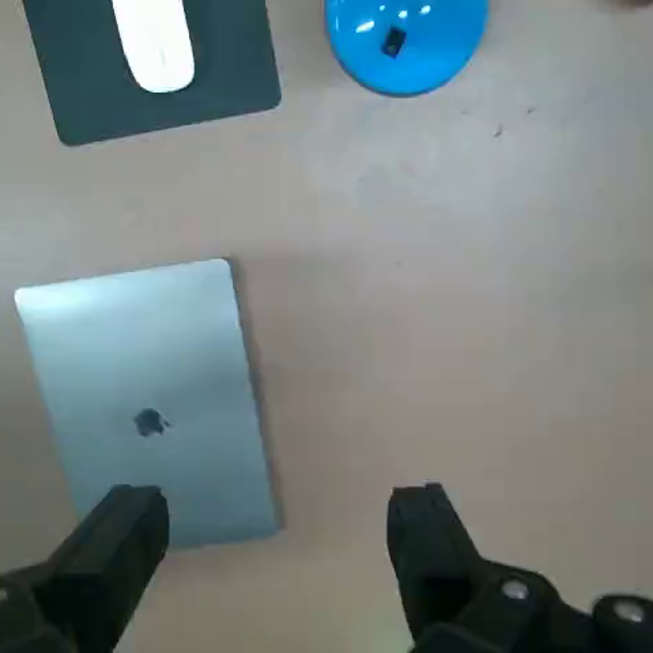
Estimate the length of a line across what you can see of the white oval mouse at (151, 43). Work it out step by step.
Physical size ≈ 5.9 cm
Opposite edges: (122, 50), (190, 35)
Apparent size = sqrt((190 - 122)^2 + (50 - 35)^2) = 70 px
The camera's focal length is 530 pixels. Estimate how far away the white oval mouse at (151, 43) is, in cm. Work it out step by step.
Depth = focal length * physical size / apparent size = 530 * 5.9 / 70 = 44.7 cm
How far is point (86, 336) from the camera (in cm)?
51.9
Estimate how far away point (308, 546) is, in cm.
57.5
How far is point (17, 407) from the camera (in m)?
0.54
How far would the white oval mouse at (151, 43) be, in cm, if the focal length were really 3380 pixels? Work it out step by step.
Depth = focal length * physical size / apparent size = 3380 * 5.9 / 70 = 284.9 cm
